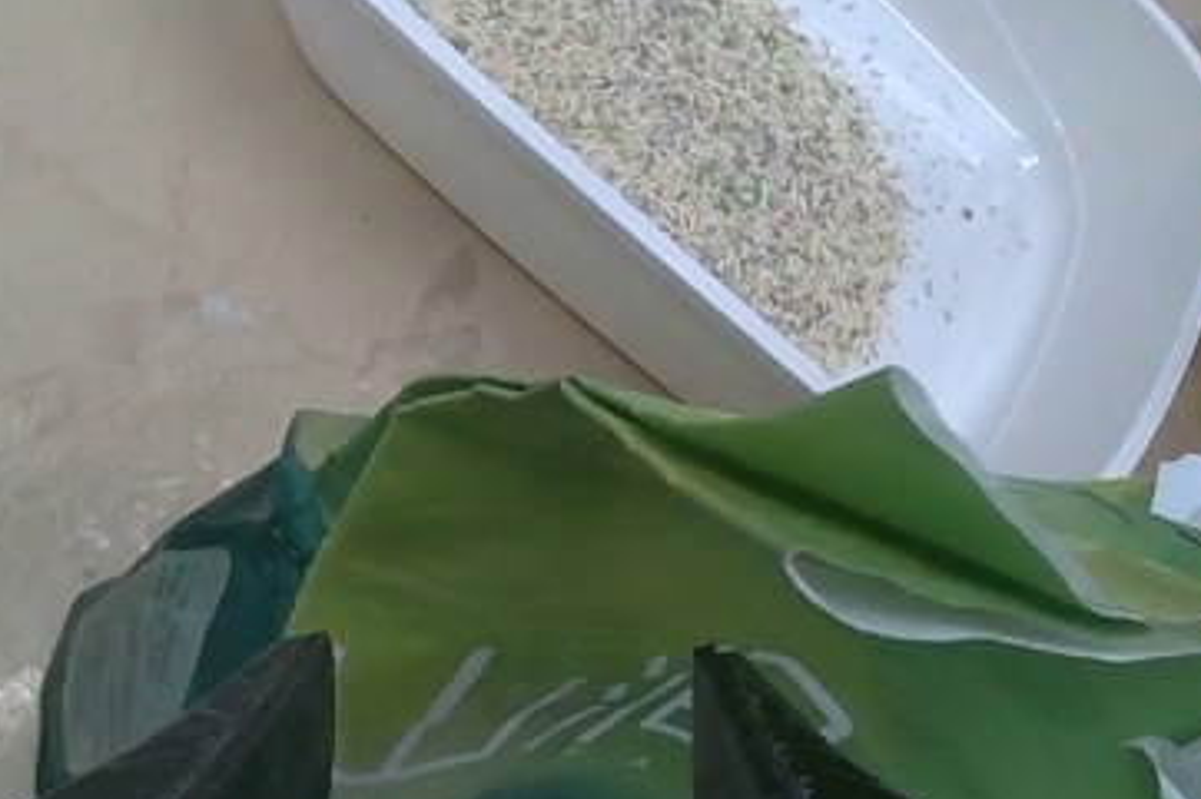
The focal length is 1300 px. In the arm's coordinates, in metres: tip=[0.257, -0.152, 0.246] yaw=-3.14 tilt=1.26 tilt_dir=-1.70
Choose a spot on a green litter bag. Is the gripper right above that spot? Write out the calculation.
Green litter bag: pixel (1169, 717)
Spot straight below the gripper: (415, 725)
Offset right in the image ≈ 0.083 m
Offset up in the image ≈ -0.002 m
Image right, in the arm's axes = (cos(yaw), sin(yaw)) = (cos(-3.14), sin(-3.14)) = (-1.000, -0.002)
Image up, in the arm's axes = (-sin(yaw), cos(yaw)) = (0.002, -1.000)
Move = offset right × image right + offset up × image up = 0.083 × (-1.000, -0.002) + (-0.002) × (0.002, -1.000) = (-0.083, 0.002) m
Goal = tip + move = (0.257, -0.152) + (-0.083, 0.002) = (0.174, -0.150) m
Length of the move = √((-0.083)² + 0.002²) = 0.083 m
Lined up (within 0.02 m)? 0.083 ≥ 0.02, so no
